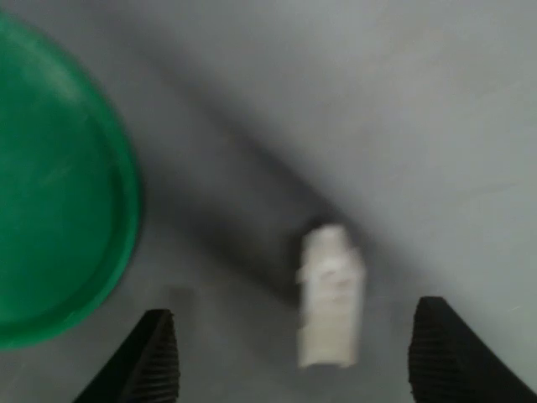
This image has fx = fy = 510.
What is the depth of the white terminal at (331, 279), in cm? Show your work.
Actual size ≈ 3.3 cm
Opposite edges: (331, 224), (331, 364)
Apparent size = 364 − 224 = 140 px
Distance from the camera = focal length × actual size ÷ apparent size = 510 × 3.3 ÷ 140 = 12.0 cm
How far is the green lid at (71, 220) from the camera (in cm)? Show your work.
Actual size ≈ 7.0 cm
Opposite edges: (71, 57), (71, 327)
Apparent size = 327 − 57 = 270 px
Distance from the camera = focal length × actual size ÷ apparent size = 510 × 7.0 ÷ 270 = 13.2 cm
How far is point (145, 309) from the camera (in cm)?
14.5
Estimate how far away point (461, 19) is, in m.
0.118
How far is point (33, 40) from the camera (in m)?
0.117
